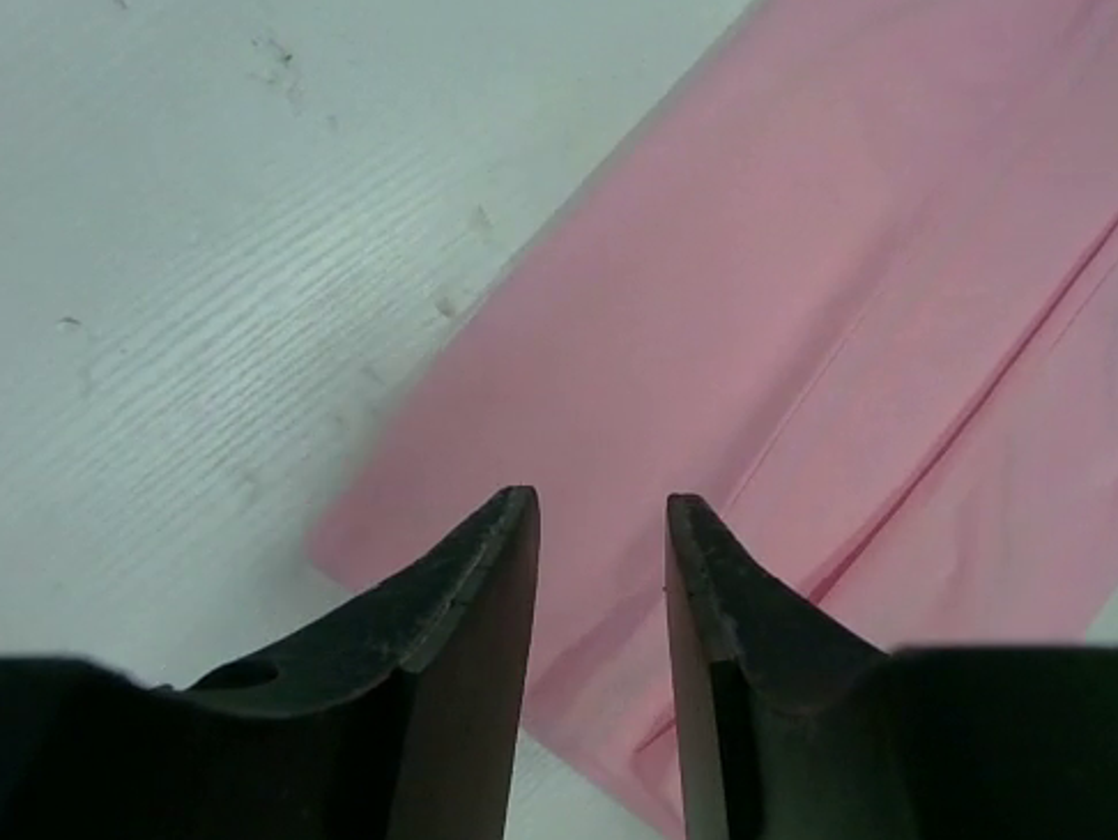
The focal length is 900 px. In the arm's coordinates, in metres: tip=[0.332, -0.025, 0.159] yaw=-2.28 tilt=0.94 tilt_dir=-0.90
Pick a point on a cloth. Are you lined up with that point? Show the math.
Cloth: at (928, 291)
Going straight down, the gripper lands at: (503, 474)
Offset right in the image: about 0.150 m
Offset up in the image: about 0.065 m
Image right, in the arm's axes = (cos(yaw), sin(yaw)) = (cos(-2.28), sin(-2.28)) = (-0.651, -0.759)
Image up, in the arm's axes = (-sin(yaw), cos(yaw)) = (0.759, -0.651)
Move = offset right * image right + offset up * image up = 0.150 * (-0.651, -0.759) + 0.065 * (0.759, -0.651) = (-0.048, -0.156) m
New position = tip + move = (0.332, -0.025) + (-0.048, -0.156) = (0.284, -0.181) m
Distance to move = sqrt((-0.048)^2 + (-0.156)^2) = 0.163 m
Lined up (within 0.02 m)? 0.163 >= 0.02, so no
